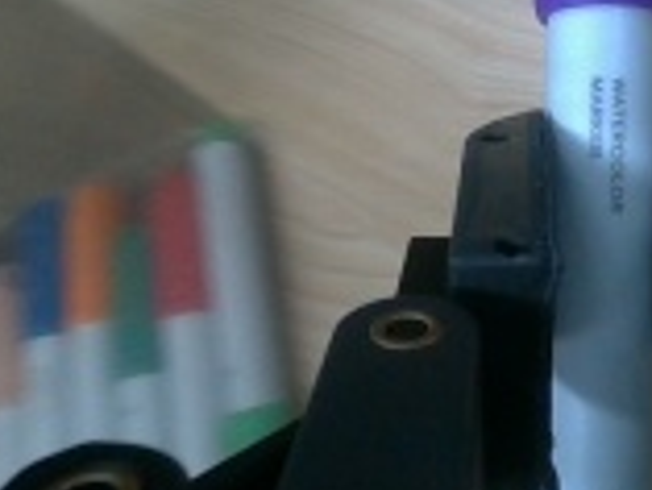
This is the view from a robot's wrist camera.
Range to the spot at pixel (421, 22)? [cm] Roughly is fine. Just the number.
27
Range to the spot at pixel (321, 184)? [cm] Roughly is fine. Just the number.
28
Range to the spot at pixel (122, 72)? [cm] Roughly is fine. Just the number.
34
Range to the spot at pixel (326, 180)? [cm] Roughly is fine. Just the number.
28
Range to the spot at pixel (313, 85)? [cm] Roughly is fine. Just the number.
29
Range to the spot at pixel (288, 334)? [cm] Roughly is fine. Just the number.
27
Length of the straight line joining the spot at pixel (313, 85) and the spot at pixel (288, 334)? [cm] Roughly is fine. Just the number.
8
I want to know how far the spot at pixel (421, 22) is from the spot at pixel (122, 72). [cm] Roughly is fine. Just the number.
12
